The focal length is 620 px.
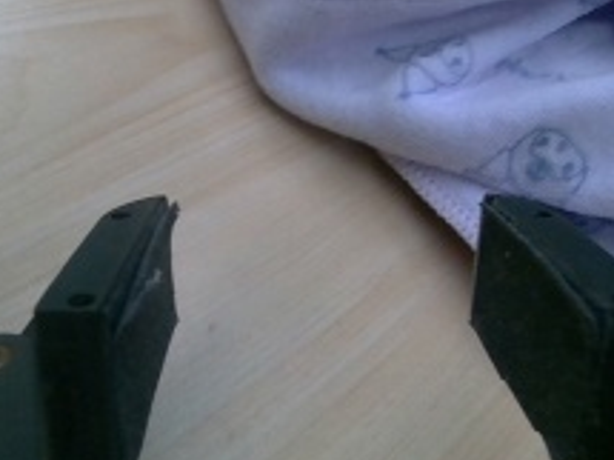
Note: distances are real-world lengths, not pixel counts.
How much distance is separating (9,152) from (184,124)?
0.158 ft

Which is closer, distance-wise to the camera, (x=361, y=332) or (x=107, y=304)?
(x=107, y=304)

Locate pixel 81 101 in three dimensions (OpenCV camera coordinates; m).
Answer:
(-0.063, -0.036, 0.167)

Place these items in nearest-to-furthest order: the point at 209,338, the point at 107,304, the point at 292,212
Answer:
the point at 107,304, the point at 209,338, the point at 292,212

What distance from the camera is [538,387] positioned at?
0.09 metres

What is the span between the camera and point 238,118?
0.606 feet

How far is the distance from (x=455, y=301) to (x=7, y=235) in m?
0.12

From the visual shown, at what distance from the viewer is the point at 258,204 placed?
0.17m

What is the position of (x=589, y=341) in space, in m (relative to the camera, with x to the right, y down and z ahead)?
(0.032, 0.013, 0.074)

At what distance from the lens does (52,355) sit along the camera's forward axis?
0.226 ft

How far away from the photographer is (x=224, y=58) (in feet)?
0.65

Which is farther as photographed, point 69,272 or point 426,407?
point 426,407

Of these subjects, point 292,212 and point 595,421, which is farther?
point 292,212

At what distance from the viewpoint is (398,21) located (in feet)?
0.57

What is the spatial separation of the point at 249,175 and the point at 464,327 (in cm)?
7.2

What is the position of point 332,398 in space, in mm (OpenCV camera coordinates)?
(6, 39, 146)

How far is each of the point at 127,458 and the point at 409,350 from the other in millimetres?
99

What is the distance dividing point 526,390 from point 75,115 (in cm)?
13.1

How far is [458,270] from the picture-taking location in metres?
0.18

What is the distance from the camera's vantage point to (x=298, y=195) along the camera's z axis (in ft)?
0.58

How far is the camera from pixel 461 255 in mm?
186

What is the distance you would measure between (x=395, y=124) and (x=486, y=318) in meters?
0.09

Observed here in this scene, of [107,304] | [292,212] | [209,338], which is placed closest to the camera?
[107,304]
